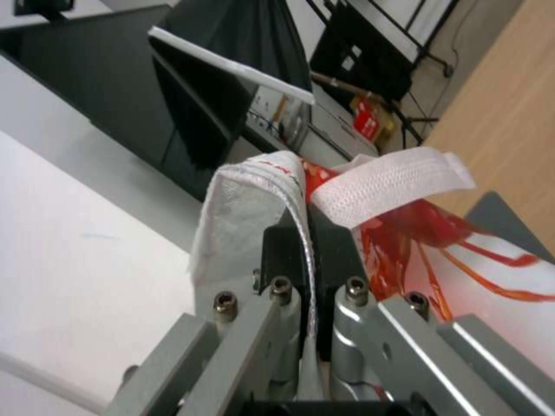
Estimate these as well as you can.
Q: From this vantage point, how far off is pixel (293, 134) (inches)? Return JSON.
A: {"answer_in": 69}
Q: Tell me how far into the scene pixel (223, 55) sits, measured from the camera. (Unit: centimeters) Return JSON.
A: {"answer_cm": 108}
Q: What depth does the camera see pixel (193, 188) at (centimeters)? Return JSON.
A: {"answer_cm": 77}
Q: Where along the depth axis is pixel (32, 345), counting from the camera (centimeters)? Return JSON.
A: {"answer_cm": 113}
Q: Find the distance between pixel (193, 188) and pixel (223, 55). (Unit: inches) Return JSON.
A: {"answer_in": 20}
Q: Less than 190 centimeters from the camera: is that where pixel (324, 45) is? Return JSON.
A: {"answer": false}
